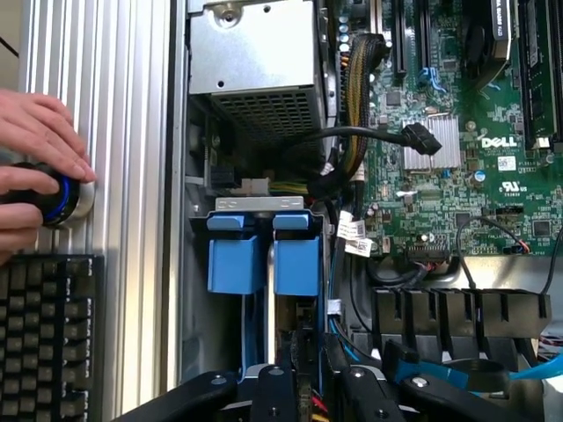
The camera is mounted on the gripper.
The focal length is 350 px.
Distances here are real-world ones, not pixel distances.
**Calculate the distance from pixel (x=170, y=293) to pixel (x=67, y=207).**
The segment joining pixel (x=170, y=293) and pixel (x=67, y=207) has a length of 24.6 centimeters.

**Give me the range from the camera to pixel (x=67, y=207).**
Pixel (x=67, y=207) sits 34.0 centimeters from the camera.

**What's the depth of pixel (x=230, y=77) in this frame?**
Pixel (x=230, y=77) appears at a camera distance of 16.9 centimeters.

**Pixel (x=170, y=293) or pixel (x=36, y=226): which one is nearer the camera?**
Comparing how far pixel (x=170, y=293) and pixel (x=36, y=226) are from the camera, the nearer is pixel (x=170, y=293).

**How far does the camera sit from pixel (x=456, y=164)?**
Pixel (x=456, y=164) is at a depth of 27.9 centimeters.

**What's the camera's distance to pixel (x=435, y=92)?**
The camera depth at pixel (x=435, y=92) is 29.6 centimeters.

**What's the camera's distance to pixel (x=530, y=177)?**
From the lens, pixel (x=530, y=177) is about 27.8 centimeters away.

